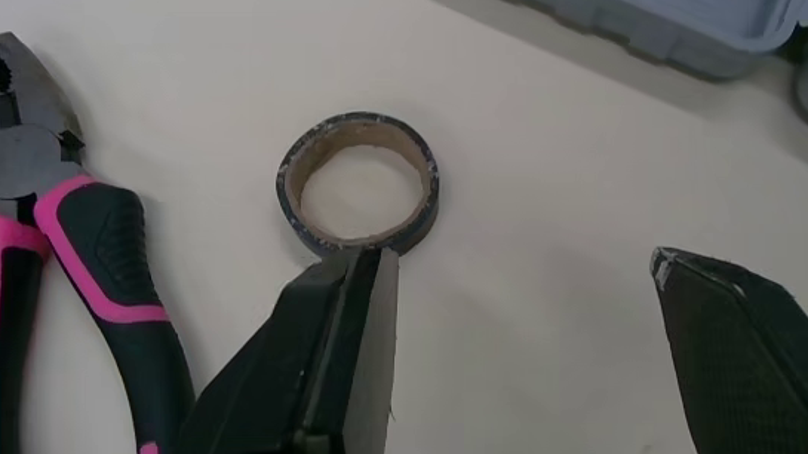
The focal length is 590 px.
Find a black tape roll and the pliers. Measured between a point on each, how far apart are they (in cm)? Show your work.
Black tape roll: pixel (337, 134), depth ≈ 16.0 cm
Pliers: pixel (46, 205), depth ≈ 13.8 cm
Offset in the image plane ≈ 6.8 cm
Depth offset = 16.0 - 13.8 = 2.2 cm
Straight-line distance = √(offset in the image plane² + depth offset²) = √(6.8² + 2.2²) = 7.1 cm
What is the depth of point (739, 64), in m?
0.168
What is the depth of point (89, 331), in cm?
14.5
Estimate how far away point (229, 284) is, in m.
0.155
